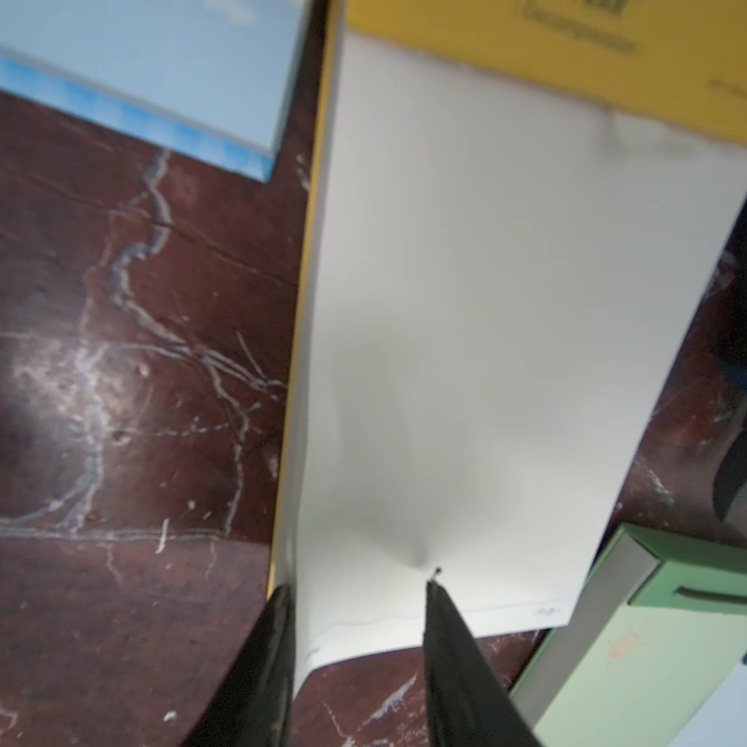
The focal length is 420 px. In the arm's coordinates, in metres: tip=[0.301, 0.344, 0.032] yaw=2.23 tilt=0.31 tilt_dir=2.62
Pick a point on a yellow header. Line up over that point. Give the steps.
Yellow header: pixel (710, 66)
Going straight down, the gripper lands at: (345, 560)
Offset right in the picture: about 0.061 m
Offset up in the picture: about 0.102 m
Picture right, in the arm's axes = (cos(yaw), sin(yaw)) = (cos(2.23), sin(2.23)) = (-0.612, 0.790)
Picture up, in the arm's axes = (-sin(yaw), cos(yaw)) = (-0.790, -0.612)
Move = offset right * picture right + offset up * picture up = 0.061 * (-0.612, 0.790) + 0.102 * (-0.790, -0.612) = (-0.118, -0.014) m
Target = tip + move = (0.301, 0.344) + (-0.118, -0.014) = (0.183, 0.330) m
Length of the move = sqrt((-0.118)^2 + (-0.014)^2) = 0.119 m
Lined up already (within 0.02 m)? 0.119 >= 0.02, so no
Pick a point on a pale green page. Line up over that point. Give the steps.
Pale green page: pixel (660, 657)
Going straight down, the gripper lands at: (345, 560)
Offset right in the picture: about 0.116 m
Offset up in the picture: about -0.064 m
Picture right, in the arm's axes = (cos(yaw), sin(yaw)) = (cos(2.23), sin(2.23)) = (-0.612, 0.790)
Picture up, in the arm's axes = (-sin(yaw), cos(yaw)) = (-0.790, -0.612)
Move = offset right * picture right + offset up * picture up = 0.116 * (-0.612, 0.790) + (-0.064) * (-0.790, -0.612) = (-0.020, 0.131) m
Target = tip + move = (0.301, 0.344) + (-0.020, 0.131) = (0.281, 0.475) m
Length of the move = sqrt((-0.020)^2 + 0.131^2) = 0.133 m
Lined up already (within 0.02 m)? 0.133 >= 0.02, so no
